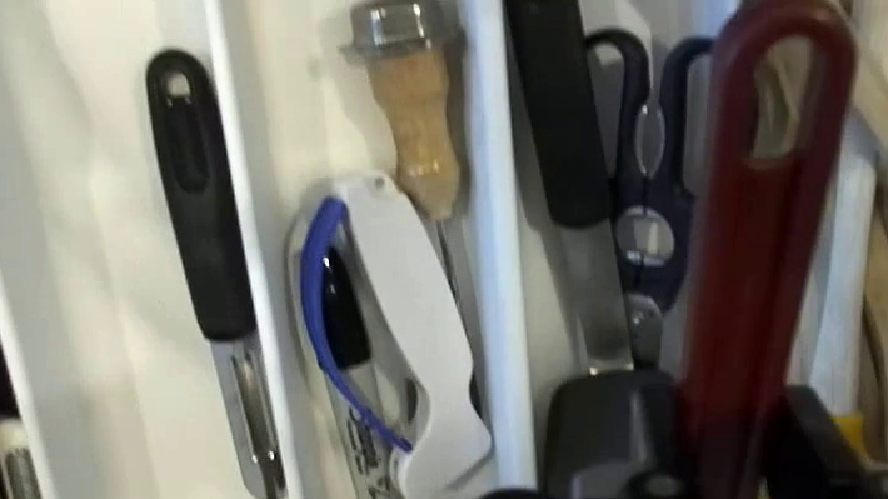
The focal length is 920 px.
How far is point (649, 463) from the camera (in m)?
0.141
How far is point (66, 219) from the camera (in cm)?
36.3
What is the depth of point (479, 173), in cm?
35.8
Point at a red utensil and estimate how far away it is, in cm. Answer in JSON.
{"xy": [763, 259], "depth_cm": 14.3}
